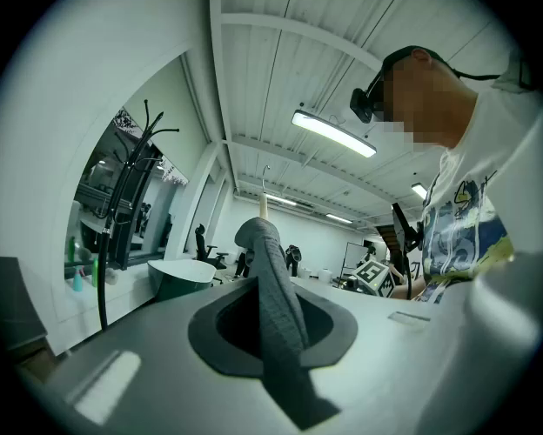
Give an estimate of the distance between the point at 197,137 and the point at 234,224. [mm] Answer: 2950 mm.
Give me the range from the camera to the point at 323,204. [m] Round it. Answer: 3.96 m.
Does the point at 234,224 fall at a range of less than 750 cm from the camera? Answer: Yes.
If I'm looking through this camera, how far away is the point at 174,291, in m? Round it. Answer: 0.97 m.
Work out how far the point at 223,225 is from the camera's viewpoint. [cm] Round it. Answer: 412 cm.
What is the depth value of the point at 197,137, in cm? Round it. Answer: 160 cm.
